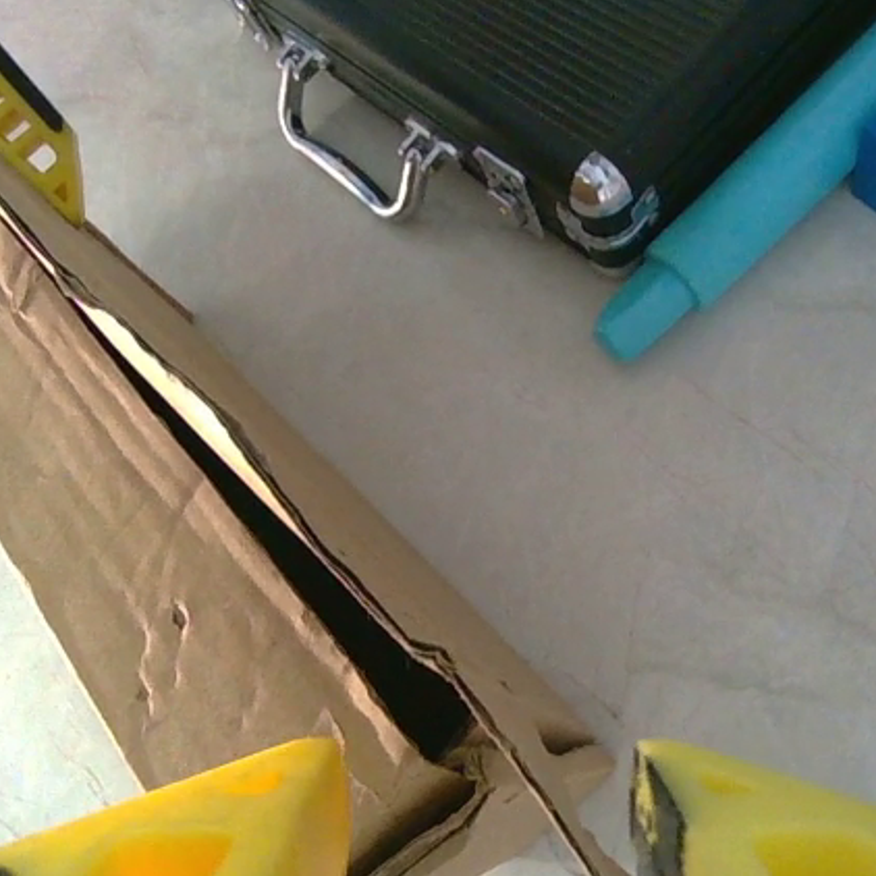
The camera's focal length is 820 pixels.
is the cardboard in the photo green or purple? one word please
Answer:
brown
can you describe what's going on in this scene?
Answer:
a torn, creased piece of cardboard packaging lies on a pale floor, with a dark gap running along it. behind it there's a black case with silver fittings and a teal object beside it. two yellow gripper fingers poke in at the bottom, and another yellow piece with holes shows at the left edge.
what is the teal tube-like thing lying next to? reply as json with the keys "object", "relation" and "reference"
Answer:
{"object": "teal tube-like thing", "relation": "next to", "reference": "black case"}
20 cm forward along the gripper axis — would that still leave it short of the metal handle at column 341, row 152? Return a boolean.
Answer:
true
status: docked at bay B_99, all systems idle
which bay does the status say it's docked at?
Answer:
bay B_99
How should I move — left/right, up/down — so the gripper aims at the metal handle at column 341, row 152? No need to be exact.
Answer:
left: 7 cm, then up: 4 cm
